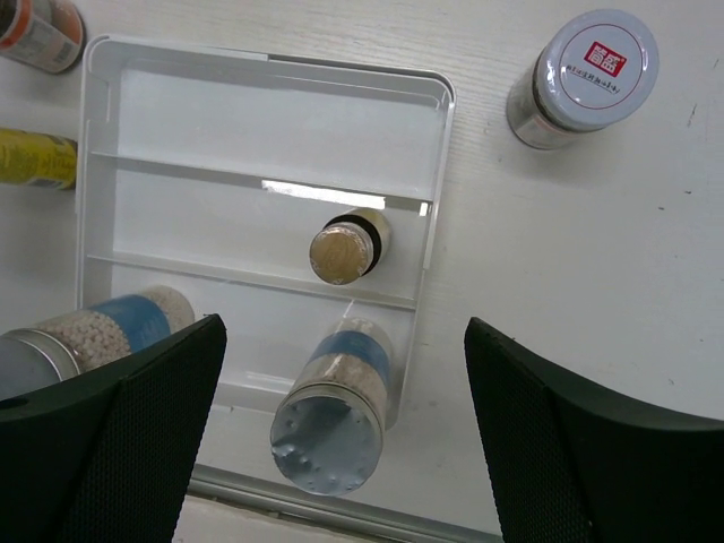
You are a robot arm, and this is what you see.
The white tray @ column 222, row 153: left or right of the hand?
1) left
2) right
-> 1
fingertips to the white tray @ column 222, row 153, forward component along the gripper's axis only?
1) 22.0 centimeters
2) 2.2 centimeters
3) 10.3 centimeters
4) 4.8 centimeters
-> 1
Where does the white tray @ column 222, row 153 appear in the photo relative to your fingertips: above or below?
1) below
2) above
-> 2
